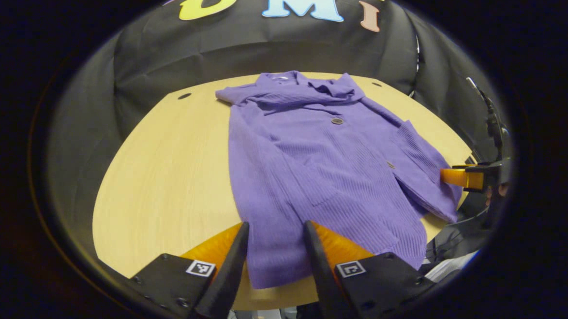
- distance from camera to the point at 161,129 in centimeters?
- Depth: 33.5 cm.
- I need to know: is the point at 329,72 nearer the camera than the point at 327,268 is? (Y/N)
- N.
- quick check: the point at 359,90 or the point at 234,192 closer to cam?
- It's the point at 234,192.
